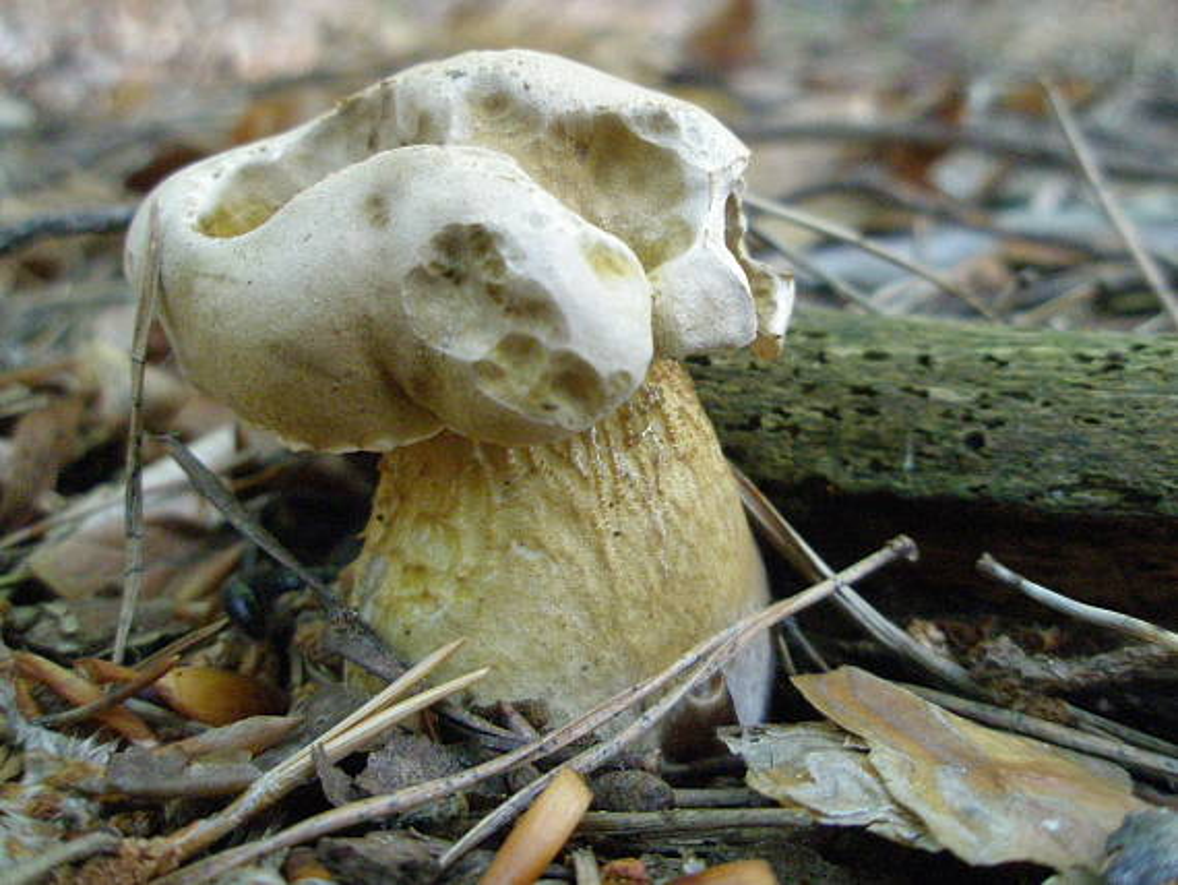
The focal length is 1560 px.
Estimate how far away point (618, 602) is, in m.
0.144
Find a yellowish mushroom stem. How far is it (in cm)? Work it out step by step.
Location: (567, 555)
Edge pixels: (356, 571), (749, 538)
Size in pixels = √((749 - 356)² + (571 - 538)²) = 394 px
Actual size ≈ 3.7 cm
Distance from the camera = focal length · actual size / size in pixels = 1560 · 3.7 / 394 = 14.6 cm
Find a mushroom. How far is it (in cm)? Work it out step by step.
Location: (499, 354)
Edge pixels: (337, 106), (747, 720)
Size in pixels = √((747 - 337)² + (720 - 106)²) = 738 px
Actual size ≈ 6.5 cm
Distance from the camera = focal length · actual size / size in pixels = 1560 · 6.5 / 738 = 13.7 cm
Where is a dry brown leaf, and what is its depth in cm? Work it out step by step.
Location: (976, 776)
Edge pixels: (794, 681), (1104, 838)
Size in pixels = √((1104 - 794)² + (838 - 681)²) = 347 px
Actual size ≈ 3.0 cm
Distance from the camera = focal length · actual size / size in pixels = 1560 · 3.0 / 347 = 13.5 cm
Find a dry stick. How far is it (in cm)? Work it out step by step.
Location: (654, 714)
Edge pixels: (443, 859), (902, 536)
Size in pixels = √((902 - 443)² + (859 - 536)²) = 561 px
Actual size ≈ 5.0 cm
Distance from the camera = focal length · actual size / size in pixels = 1560 · 5.0 / 561 = 13.9 cm
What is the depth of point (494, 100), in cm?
13.8
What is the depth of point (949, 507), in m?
0.162
